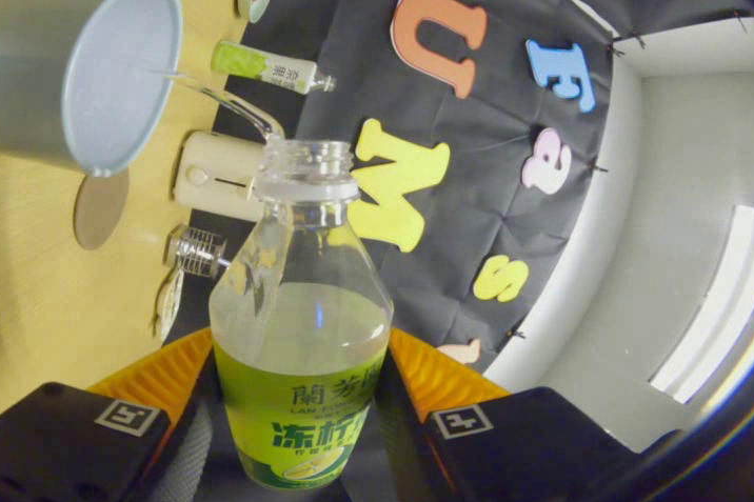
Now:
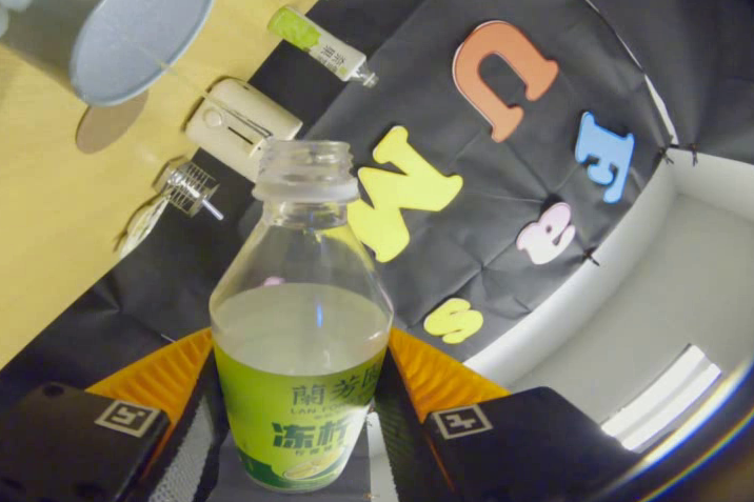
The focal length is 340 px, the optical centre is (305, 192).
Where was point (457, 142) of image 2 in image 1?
[428, 113]
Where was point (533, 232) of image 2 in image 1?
[533, 166]
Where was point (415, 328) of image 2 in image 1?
[472, 300]
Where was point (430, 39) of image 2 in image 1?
[361, 28]
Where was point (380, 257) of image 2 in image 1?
[403, 246]
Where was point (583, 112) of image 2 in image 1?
[525, 41]
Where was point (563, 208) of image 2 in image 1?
[550, 133]
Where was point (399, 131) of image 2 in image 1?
[371, 123]
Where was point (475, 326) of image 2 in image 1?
[523, 276]
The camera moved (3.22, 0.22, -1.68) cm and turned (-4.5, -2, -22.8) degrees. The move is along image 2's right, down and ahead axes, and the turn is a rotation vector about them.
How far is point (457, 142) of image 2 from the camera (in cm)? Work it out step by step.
Match in image 1: (428, 113)
Lens distortion: too large to triangulate
Depth ~ 80.4 cm
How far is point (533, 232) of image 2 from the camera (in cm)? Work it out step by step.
Match in image 1: (533, 166)
Lens distortion: too large to triangulate
Depth ~ 91.1 cm
